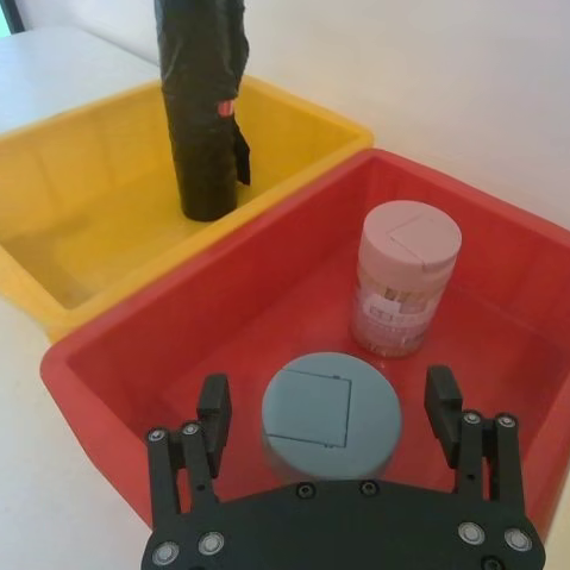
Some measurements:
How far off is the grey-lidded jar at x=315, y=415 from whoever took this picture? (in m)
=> Roughly 0.160 metres.
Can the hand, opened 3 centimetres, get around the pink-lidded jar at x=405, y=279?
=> no
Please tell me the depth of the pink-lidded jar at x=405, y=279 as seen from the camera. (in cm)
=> 22.7 centimetres, roughly.
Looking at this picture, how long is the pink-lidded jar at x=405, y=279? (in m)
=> I'd put the pink-lidded jar at x=405, y=279 at 0.088 metres.
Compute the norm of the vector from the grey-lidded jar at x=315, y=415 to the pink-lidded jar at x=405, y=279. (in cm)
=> About 9.3 centimetres.
